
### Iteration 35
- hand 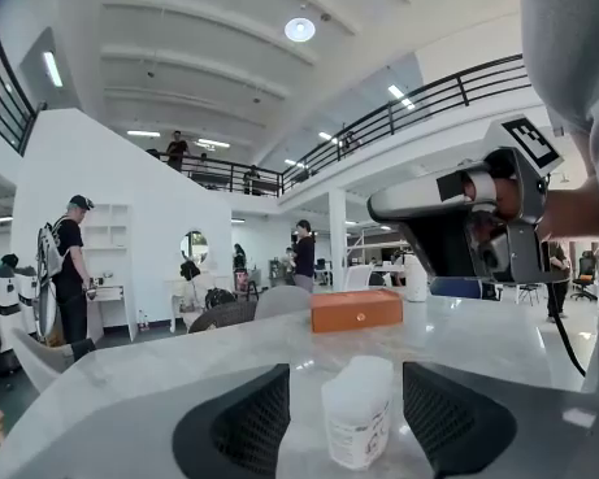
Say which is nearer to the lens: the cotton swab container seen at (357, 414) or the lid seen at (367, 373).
the cotton swab container
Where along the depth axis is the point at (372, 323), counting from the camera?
approx. 0.44 m
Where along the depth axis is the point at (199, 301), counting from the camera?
approx. 2.33 m

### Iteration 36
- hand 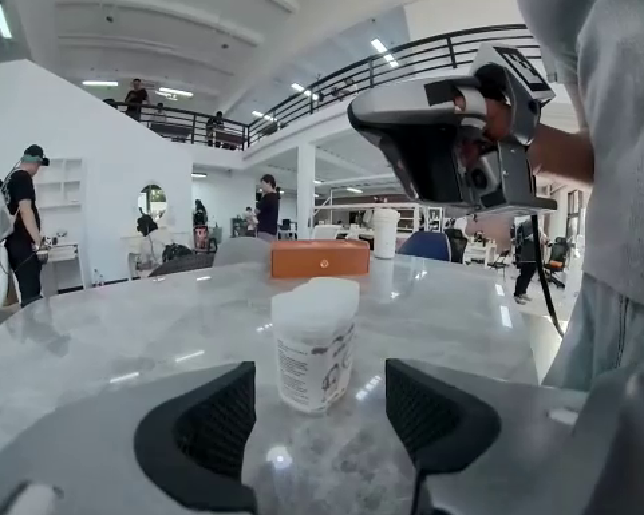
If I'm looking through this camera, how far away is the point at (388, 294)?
approx. 0.37 m
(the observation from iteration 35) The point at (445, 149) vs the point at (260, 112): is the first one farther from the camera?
no
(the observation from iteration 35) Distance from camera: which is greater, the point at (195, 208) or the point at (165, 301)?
the point at (195, 208)

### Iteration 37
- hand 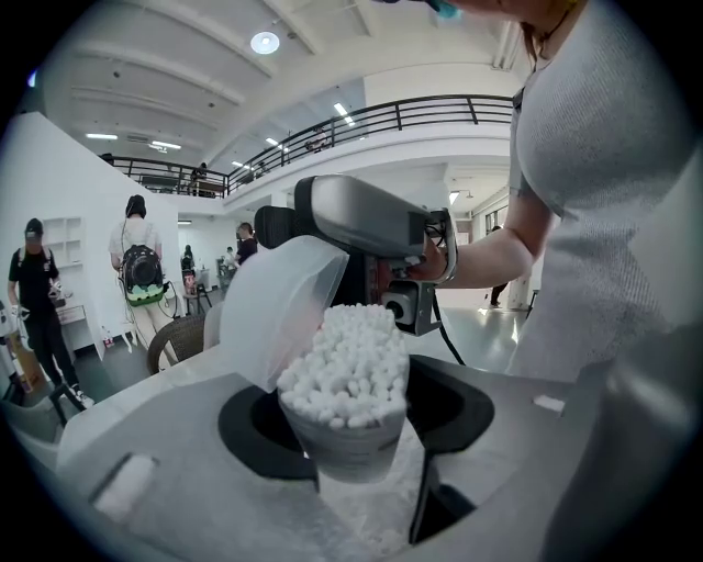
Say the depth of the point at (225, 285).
approx. 4.87 m
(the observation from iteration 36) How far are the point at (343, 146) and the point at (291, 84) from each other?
approx. 3.95 m
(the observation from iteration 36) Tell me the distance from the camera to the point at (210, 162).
approx. 4.36 m
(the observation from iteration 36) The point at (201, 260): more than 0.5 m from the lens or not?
yes
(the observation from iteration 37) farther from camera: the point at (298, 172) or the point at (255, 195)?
the point at (255, 195)
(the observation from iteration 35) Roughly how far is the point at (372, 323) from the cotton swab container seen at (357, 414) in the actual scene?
approx. 0.38 m
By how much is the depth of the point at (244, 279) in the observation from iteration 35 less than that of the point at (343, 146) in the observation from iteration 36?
0.82 m
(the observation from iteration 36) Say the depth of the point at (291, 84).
approx. 5.69 m
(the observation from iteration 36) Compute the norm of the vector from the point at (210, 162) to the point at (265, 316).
approx. 5.43 m
